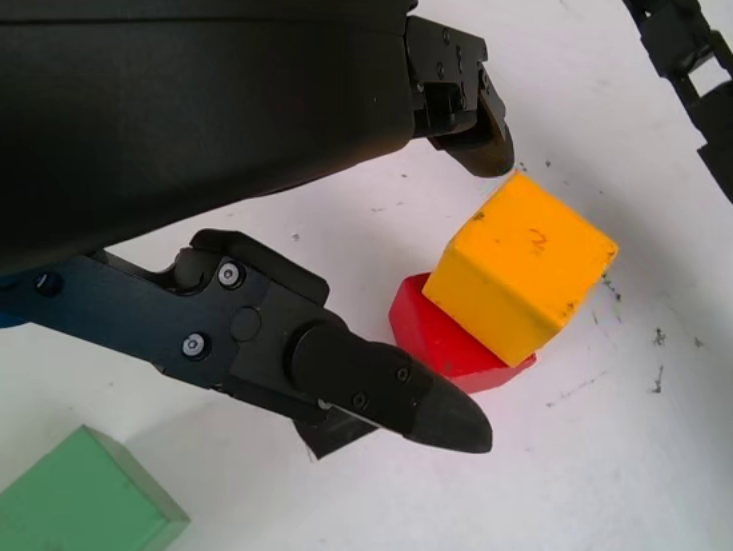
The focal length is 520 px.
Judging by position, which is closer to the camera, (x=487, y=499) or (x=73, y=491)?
(x=73, y=491)

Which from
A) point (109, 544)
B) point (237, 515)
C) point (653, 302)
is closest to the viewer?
point (109, 544)

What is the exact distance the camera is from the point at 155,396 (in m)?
0.24

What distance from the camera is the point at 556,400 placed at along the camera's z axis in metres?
0.27

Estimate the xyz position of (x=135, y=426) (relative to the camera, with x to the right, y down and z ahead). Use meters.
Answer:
(-0.103, 0.067, 0.234)

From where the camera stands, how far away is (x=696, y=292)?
30.5 cm

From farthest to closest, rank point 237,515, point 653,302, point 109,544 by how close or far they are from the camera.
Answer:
point 653,302
point 237,515
point 109,544

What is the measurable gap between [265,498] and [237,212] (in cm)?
13.8

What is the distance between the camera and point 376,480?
0.794 ft

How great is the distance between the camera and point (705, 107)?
0.26 m

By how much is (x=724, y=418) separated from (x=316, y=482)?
0.716ft

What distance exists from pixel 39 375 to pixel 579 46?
383mm

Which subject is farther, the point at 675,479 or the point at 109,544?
the point at 675,479

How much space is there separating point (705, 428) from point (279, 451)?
0.22 metres

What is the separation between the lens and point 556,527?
24.7 cm

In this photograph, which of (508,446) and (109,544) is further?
(508,446)

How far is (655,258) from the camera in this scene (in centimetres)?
30.9

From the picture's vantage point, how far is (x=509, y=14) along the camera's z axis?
358mm

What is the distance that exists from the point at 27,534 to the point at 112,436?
63mm

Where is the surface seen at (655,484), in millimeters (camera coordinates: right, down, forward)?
(143, 104, 261)

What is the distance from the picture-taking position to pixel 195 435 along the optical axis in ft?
0.78

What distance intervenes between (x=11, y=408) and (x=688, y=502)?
0.32 metres

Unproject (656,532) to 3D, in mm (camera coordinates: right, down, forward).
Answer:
(139, 123, 253)
